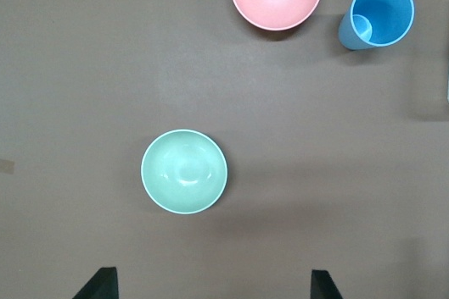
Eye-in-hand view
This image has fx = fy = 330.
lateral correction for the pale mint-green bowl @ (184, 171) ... left
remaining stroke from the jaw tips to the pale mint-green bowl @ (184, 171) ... 15.4 in
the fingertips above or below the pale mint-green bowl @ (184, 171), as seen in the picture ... below
